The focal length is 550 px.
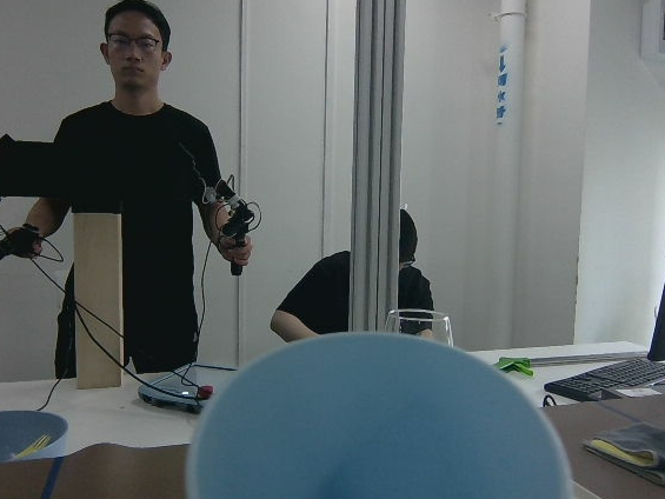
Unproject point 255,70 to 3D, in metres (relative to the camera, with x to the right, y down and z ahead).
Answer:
(-0.355, -0.833, 2.543)

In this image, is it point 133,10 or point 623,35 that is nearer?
point 133,10

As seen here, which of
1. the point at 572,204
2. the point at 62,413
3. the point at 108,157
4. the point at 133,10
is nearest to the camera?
the point at 62,413

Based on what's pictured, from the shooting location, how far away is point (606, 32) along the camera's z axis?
7.576 ft

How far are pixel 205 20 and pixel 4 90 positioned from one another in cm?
89.0

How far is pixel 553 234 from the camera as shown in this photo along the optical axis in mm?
2425

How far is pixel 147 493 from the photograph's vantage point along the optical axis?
57.1cm

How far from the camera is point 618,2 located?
7.626ft

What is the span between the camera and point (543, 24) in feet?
8.27

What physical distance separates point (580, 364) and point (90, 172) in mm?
1357

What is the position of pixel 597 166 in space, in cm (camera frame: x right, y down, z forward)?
(111.1, -34.8, 231.6)

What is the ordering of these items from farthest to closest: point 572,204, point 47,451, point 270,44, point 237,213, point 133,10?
1. point 270,44
2. point 572,204
3. point 133,10
4. point 237,213
5. point 47,451

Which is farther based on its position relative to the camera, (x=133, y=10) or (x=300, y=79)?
(x=300, y=79)

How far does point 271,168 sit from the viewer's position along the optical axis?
259.9 cm

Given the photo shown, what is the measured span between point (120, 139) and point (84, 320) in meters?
0.57

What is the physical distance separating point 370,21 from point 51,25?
6.777 feet

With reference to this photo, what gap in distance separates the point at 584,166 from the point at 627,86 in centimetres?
41.6

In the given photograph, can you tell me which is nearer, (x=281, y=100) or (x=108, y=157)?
(x=108, y=157)

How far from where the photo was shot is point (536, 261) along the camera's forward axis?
99.01 inches

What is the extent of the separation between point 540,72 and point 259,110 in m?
1.30

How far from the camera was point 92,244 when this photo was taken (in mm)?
1194

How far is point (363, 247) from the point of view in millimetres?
730

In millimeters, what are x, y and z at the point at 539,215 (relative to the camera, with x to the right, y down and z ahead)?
(939, -152, 2499)
